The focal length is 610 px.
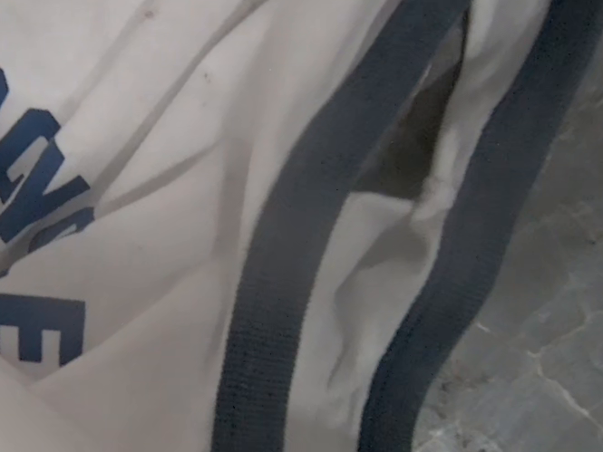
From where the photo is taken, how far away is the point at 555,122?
0.586ft

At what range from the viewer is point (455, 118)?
179 millimetres

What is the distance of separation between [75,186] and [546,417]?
0.491 ft

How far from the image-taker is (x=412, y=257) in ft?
0.561

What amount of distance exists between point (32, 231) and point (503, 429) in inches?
5.84

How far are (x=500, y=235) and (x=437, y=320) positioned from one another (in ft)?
0.085

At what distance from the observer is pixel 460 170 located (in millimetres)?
176

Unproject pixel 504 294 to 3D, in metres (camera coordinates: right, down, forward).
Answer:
(0.054, 0.020, 0.191)

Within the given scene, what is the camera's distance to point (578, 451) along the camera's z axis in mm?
189

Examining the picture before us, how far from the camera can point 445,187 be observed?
0.574ft

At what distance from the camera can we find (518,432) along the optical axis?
0.616ft

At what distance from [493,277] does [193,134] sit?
90mm

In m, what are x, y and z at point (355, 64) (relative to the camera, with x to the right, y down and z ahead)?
(0.012, -0.039, 0.176)

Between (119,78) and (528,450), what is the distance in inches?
6.12

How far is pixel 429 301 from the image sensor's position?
17.1 cm

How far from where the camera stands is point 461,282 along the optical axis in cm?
17.3

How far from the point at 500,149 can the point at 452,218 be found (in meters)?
0.021

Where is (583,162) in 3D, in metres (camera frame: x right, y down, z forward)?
(0.074, -0.015, 0.196)
